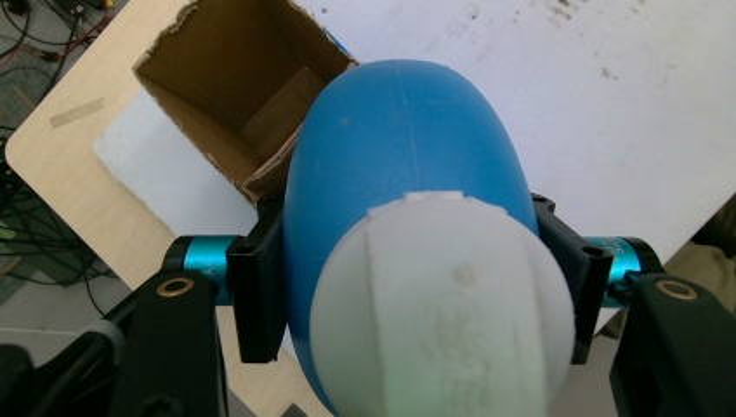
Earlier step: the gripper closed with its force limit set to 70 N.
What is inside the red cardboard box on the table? The box is brown, not red.
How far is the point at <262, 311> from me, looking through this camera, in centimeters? About 8.3 centimetres.
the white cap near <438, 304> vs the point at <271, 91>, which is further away The point at <271, 91>, I'd say.
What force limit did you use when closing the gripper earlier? The force limit was set to 70 N.
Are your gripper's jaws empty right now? No, they are holding a blue object with a white end.
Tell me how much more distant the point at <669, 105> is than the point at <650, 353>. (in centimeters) 29.0 centimetres, approximately.
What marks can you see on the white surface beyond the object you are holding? It has scattered dark smudges and specks on it.
